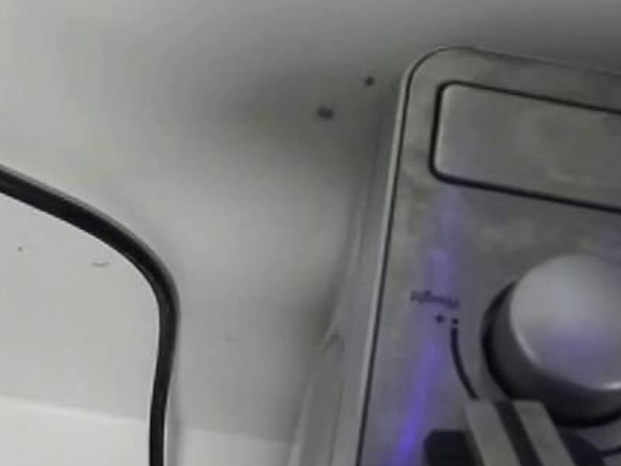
From where the picture was taken, the surface at (249, 253) is about 34.5 cm away.
The distance from the round silver knob at (579, 335) to the flat rectangular button at (570, 152) is 5.1 cm.
Between the flat rectangular button at (570, 152) and the round silver knob at (579, 335), the object deeper in the scene is the flat rectangular button.
The distance from the surface at (249, 253) to the surface at (279, 332) is 5.9 cm.
